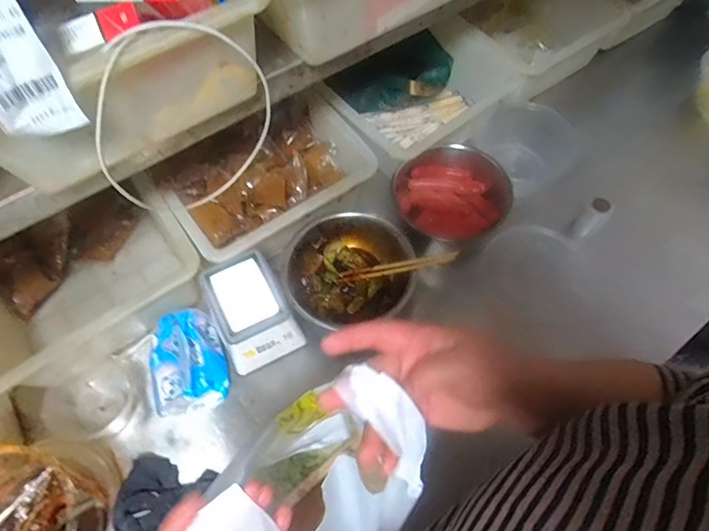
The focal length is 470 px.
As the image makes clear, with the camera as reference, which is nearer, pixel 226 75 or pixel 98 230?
pixel 226 75

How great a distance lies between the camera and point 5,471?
0.512m

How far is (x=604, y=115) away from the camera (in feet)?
3.287

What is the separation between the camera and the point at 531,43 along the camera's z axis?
1003 mm

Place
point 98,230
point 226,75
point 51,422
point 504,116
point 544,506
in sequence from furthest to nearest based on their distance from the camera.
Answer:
point 504,116 → point 98,230 → point 51,422 → point 226,75 → point 544,506

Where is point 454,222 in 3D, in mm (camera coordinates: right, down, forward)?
(156, -68, 723)

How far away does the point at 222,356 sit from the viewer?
65.4 cm

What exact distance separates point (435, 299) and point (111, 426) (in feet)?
1.657

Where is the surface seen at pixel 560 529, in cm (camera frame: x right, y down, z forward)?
(11.9, 15.3, 27.1)

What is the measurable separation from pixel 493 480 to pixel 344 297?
372mm

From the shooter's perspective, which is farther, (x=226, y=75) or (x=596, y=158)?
(x=596, y=158)

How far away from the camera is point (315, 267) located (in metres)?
0.718

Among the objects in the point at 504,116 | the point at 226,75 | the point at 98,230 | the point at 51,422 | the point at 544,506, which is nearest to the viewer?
the point at 544,506

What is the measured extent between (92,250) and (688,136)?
1075mm

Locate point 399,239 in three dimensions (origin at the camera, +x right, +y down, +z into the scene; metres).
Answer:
(0.066, -0.038, 0.677)

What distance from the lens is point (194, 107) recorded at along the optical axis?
45.0cm

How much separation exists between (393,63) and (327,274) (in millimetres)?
376

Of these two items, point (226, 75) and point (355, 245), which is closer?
point (226, 75)

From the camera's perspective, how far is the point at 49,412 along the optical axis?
59.9 centimetres

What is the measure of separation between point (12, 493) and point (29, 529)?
0.135 ft

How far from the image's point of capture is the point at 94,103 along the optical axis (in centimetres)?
34.4

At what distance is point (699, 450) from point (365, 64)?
69.6 cm

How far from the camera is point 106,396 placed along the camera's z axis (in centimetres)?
64.5
